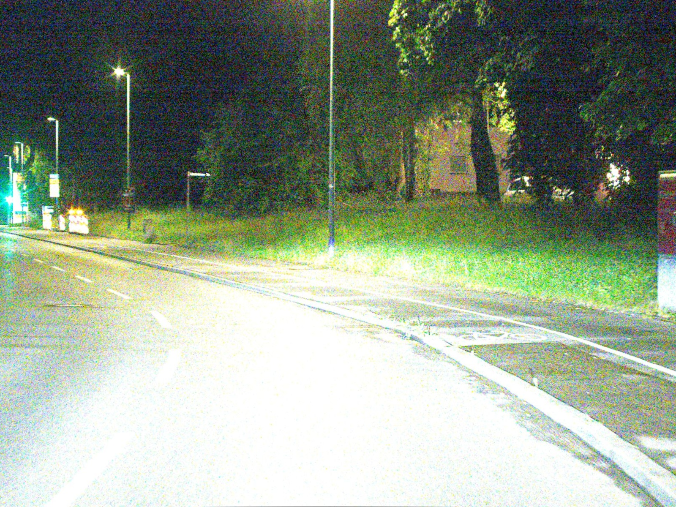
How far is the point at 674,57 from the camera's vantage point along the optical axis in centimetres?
1821

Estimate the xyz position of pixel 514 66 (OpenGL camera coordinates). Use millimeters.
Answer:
(4086, 4283, -33493)

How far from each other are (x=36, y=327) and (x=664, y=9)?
30.6 ft

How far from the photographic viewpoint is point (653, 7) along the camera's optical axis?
60.4 feet

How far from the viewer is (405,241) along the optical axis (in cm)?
3375

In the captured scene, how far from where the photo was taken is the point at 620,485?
8239 mm

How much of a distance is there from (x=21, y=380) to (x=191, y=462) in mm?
4104

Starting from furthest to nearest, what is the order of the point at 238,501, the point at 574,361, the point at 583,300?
the point at 583,300 → the point at 574,361 → the point at 238,501

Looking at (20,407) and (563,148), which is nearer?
(20,407)

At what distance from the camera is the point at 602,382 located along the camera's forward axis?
12096mm

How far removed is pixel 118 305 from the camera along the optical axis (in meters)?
21.0

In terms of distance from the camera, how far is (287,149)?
226 feet

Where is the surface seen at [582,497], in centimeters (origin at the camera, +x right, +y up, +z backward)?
(132, -131, -784)

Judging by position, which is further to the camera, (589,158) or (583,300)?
(589,158)

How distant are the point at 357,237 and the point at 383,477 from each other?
28.9m

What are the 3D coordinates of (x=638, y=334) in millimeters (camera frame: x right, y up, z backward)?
(3426, -915, -16551)

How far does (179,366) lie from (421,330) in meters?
5.35

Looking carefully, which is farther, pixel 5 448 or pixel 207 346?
pixel 207 346

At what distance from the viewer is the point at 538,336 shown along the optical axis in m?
16.2

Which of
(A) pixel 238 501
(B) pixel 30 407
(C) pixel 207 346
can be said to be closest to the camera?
(A) pixel 238 501

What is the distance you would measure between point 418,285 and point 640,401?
14.5 metres

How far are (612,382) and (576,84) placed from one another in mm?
19608

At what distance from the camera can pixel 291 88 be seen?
6700 centimetres
